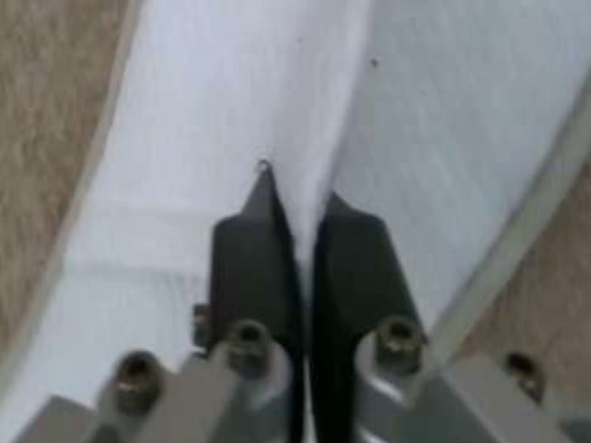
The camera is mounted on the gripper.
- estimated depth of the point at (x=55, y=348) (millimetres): 159
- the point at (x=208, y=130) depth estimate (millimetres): 149
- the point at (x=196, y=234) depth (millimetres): 151
